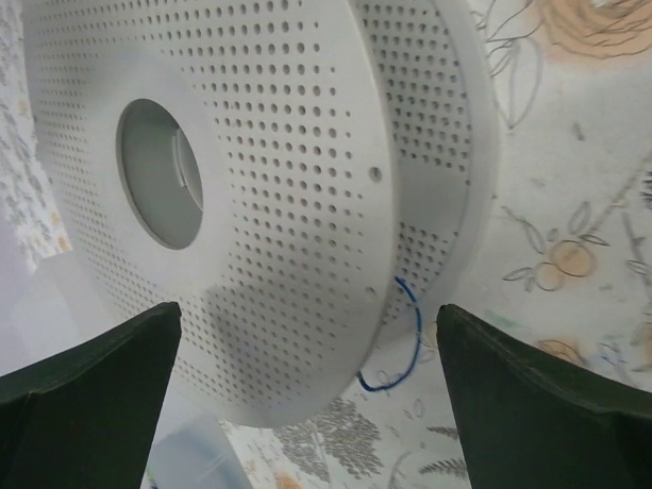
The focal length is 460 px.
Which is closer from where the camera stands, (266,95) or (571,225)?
(266,95)

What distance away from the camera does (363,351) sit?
122 mm

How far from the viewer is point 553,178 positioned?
142mm

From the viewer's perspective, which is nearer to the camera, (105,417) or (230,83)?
(105,417)

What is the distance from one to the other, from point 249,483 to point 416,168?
0.27 m

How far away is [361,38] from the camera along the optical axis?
0.311 feet

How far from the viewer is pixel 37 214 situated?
1.461 ft

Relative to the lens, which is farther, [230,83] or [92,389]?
[230,83]

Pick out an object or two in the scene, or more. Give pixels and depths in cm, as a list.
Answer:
- spool (288,153): 11.7 cm

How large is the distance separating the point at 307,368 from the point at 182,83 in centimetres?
9.4

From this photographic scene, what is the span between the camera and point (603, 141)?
13.1cm

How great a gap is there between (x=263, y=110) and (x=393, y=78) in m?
0.06

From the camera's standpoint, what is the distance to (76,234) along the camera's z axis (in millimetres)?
223

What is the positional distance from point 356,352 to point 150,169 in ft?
0.38

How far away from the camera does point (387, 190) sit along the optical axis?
102mm

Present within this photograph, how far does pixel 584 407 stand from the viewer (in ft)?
0.23

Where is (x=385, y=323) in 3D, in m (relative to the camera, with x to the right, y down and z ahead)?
(0.026, 0.035, 0.202)

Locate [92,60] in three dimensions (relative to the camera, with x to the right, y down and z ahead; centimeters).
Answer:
(-8.5, -6.7, 16.4)
